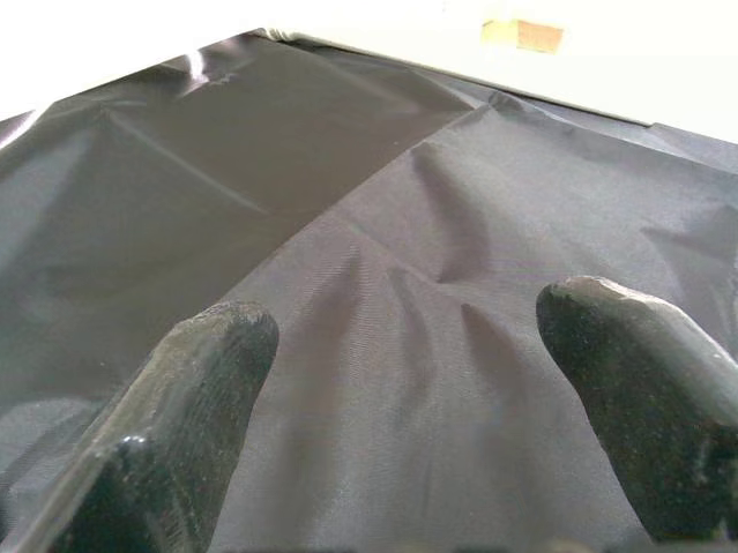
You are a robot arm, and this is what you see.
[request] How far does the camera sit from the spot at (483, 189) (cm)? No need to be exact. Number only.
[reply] 30
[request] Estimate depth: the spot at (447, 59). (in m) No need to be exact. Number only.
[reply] 0.44
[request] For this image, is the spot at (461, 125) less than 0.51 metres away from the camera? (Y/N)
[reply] Y.
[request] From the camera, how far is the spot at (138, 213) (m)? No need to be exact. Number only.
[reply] 0.26
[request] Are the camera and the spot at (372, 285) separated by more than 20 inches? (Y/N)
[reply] N.
